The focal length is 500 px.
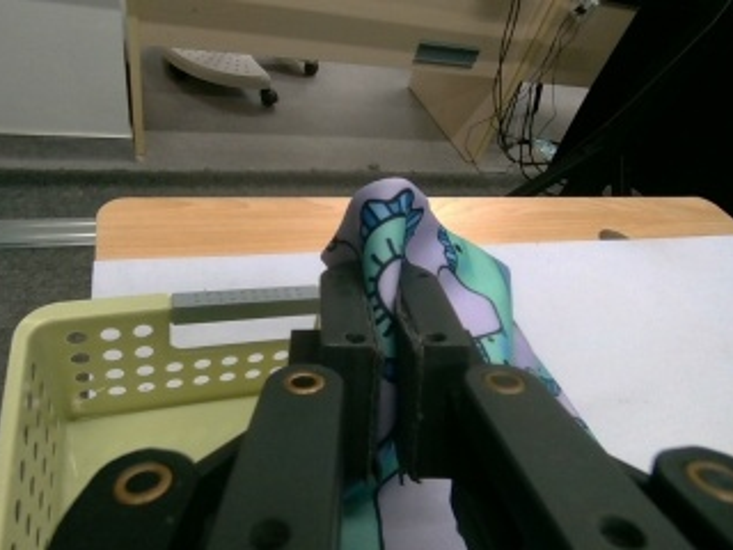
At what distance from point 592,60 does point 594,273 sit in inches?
56.64

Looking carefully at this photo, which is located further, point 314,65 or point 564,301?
point 314,65

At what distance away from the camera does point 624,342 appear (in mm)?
442

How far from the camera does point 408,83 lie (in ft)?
7.16

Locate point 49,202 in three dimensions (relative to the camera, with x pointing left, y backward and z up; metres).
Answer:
(0.789, -1.168, 0.180)

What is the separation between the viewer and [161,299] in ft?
0.78

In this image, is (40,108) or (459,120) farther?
(459,120)

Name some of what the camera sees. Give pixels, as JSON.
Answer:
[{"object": "cloth", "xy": [411, 230]}]

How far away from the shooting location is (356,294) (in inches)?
3.77

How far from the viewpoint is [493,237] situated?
0.53 m

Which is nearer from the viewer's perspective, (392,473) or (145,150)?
(392,473)

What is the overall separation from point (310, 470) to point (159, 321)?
206mm

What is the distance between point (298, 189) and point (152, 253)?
43.98 inches

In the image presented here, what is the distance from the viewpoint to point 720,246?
0.61 meters

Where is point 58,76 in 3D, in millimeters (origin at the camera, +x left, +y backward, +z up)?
(740, -1127, 477)

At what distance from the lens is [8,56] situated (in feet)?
3.46

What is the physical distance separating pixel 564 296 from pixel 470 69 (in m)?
1.29

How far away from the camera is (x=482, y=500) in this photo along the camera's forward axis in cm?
7.1
